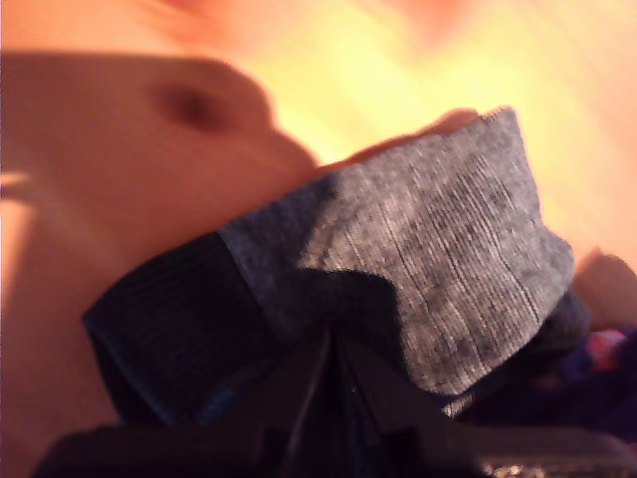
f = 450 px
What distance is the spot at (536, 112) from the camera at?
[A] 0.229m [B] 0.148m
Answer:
[B] 0.148m
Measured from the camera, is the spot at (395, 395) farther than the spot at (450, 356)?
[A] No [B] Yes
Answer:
[A] No
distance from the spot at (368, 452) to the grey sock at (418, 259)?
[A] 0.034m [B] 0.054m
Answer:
[B] 0.054m
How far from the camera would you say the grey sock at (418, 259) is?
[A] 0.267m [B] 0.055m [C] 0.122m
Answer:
[C] 0.122m
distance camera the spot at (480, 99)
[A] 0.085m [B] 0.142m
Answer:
[B] 0.142m
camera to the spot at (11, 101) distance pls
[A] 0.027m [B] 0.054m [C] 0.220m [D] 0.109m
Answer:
[D] 0.109m
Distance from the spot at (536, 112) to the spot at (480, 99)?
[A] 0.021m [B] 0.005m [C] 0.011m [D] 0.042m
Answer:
[A] 0.021m
